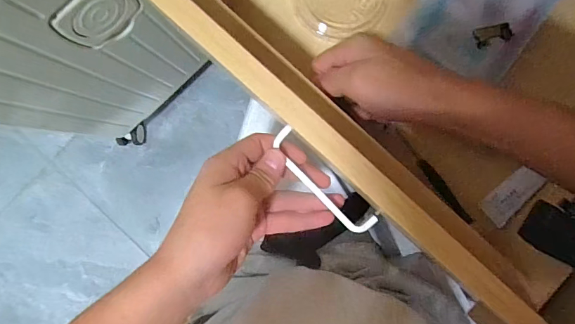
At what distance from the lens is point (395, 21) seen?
354 mm

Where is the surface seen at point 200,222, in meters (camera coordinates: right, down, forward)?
(-0.055, 0.038, 0.263)

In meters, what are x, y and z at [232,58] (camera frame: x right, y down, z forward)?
(-0.033, -0.062, 0.243)

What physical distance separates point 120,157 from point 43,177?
0.603ft

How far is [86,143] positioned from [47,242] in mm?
250

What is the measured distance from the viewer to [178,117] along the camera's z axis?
973mm

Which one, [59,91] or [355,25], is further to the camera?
[59,91]

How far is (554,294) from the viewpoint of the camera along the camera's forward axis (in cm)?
27.8

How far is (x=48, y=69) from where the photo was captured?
1.803 ft

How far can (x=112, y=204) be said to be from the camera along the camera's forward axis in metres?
0.979

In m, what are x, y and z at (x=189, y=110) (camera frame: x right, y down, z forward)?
(-0.231, -0.123, 0.971)

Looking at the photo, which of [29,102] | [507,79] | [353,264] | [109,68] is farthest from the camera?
[109,68]

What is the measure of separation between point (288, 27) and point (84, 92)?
0.424 metres

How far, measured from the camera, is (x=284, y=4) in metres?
0.361

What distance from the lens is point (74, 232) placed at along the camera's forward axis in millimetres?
980

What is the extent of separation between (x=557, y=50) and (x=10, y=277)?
1.160 meters

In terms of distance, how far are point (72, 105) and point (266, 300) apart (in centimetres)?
50.7

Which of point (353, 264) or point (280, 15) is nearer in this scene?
point (280, 15)

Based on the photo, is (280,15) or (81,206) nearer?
(280,15)

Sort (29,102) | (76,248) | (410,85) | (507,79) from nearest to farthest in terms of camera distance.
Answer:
(410,85) < (507,79) < (29,102) < (76,248)

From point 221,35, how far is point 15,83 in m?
0.415

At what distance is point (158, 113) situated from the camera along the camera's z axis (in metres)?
0.966

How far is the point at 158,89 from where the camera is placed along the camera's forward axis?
81.2 cm
